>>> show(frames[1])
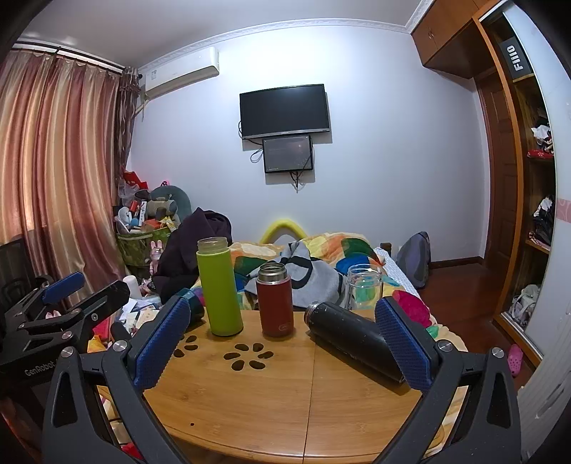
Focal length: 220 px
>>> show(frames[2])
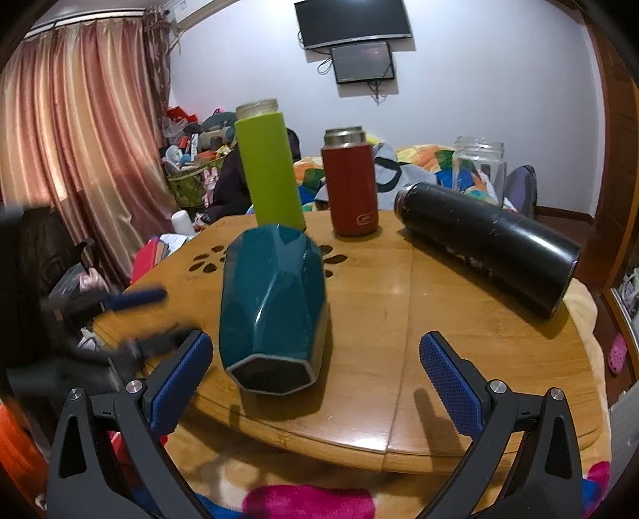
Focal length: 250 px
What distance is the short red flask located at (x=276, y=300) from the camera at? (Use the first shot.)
Estimated at 355mm.
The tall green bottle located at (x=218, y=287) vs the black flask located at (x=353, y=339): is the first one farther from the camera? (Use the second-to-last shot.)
yes
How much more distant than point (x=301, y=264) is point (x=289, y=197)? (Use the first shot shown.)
It's 1133mm deeper.
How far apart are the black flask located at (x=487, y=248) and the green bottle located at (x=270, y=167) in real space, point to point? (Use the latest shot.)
Looks like 243mm.
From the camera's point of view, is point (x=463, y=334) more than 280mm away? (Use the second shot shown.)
no
